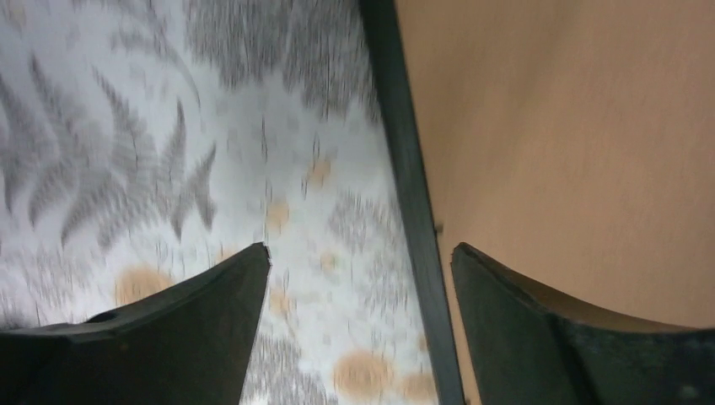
<question>which of the point at (621, 58) and the point at (663, 387) does the camera see from farther away</question>
<answer>point at (621, 58)</answer>
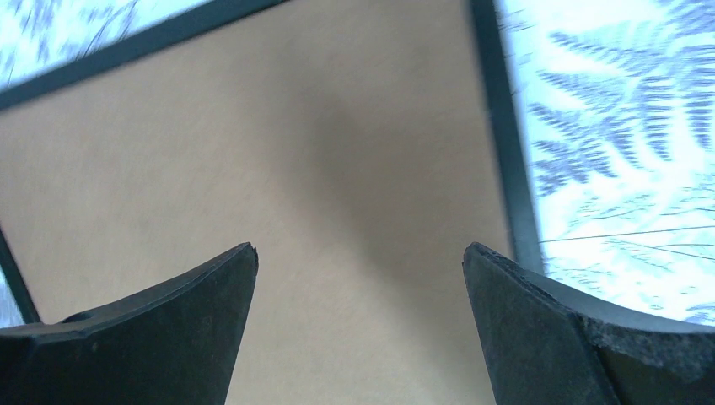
<question>which of the point at (405, 344) and the point at (170, 353) does the camera see from farther away</question>
<answer>point at (405, 344)</answer>
